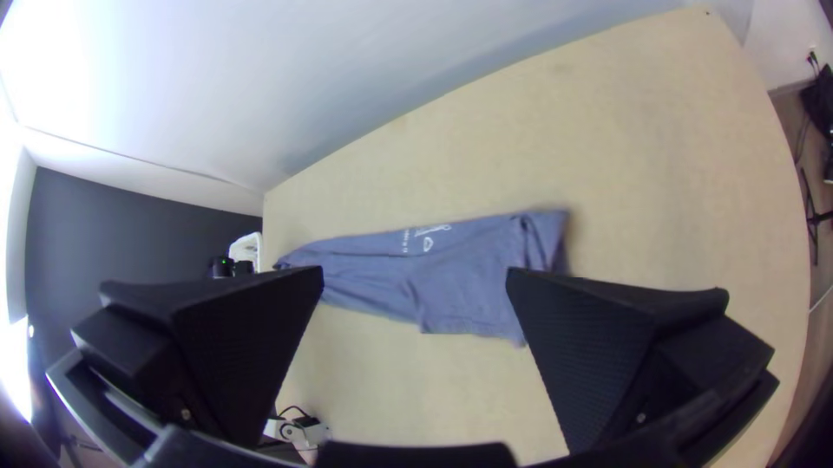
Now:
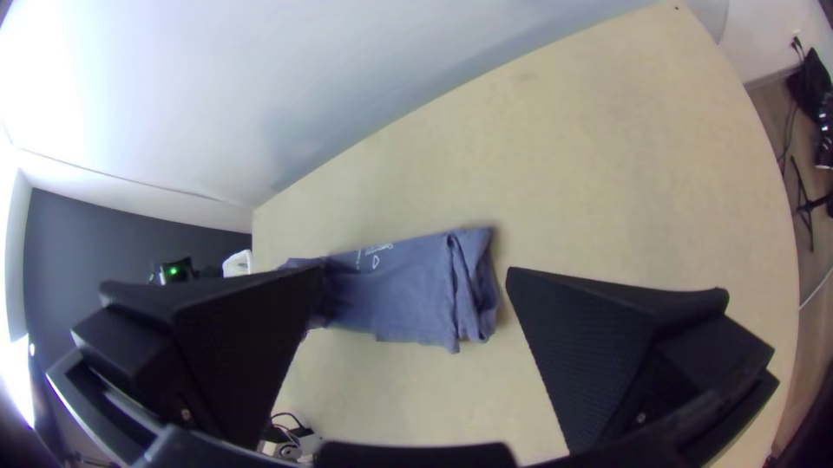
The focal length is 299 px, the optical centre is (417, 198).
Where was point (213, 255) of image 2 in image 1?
[221, 237]
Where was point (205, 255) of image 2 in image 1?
[213, 238]
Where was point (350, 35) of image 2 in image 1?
[380, 16]
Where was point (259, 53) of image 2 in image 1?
[283, 30]
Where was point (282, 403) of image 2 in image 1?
[288, 397]
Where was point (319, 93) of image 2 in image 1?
[343, 74]
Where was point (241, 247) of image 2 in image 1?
[251, 230]
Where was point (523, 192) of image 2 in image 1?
[556, 184]
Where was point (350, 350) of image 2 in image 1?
[365, 340]
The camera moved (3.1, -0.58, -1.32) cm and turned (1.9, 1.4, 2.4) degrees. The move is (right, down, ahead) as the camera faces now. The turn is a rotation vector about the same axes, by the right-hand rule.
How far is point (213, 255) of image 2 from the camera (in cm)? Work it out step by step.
Match in image 1: (221, 237)
Lens distortion: too large to triangulate
Depth by eye ≈ 148.6 cm
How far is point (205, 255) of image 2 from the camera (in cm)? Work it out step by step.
Match in image 1: (213, 238)
Lens distortion: too large to triangulate
Depth by eye ≈ 144.4 cm
